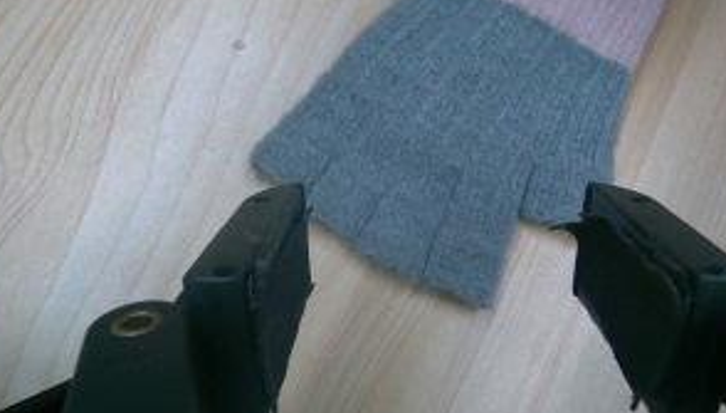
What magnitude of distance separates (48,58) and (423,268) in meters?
0.149

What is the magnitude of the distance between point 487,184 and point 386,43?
6.5 centimetres

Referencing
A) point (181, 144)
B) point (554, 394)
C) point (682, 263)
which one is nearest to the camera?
point (682, 263)

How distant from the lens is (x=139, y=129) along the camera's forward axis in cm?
19.1

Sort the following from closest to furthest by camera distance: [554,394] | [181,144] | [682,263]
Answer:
[682,263], [554,394], [181,144]

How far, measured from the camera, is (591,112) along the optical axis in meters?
0.197

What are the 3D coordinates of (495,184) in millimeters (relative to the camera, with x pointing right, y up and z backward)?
(47, 8, -187)

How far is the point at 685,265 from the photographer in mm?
73

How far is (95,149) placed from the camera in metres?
0.188

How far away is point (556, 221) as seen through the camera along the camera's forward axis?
18.3 cm

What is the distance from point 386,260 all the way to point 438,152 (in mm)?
45

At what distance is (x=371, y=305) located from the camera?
0.574 ft

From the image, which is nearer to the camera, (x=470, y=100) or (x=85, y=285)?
(x=85, y=285)

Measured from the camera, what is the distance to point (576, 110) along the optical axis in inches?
7.76

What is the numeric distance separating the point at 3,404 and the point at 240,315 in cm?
13.1

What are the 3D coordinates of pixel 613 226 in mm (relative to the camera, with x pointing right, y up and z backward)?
(45, -3, -92)

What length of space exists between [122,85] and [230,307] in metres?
0.146

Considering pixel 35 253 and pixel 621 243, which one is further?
pixel 35 253

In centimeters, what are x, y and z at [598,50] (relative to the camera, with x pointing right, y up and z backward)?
(9.2, 6.0, -20.4)

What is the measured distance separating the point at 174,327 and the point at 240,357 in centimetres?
1.1

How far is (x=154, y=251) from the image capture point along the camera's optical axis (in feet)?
0.586

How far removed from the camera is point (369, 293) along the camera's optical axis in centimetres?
17.7

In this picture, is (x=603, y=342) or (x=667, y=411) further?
(x=603, y=342)
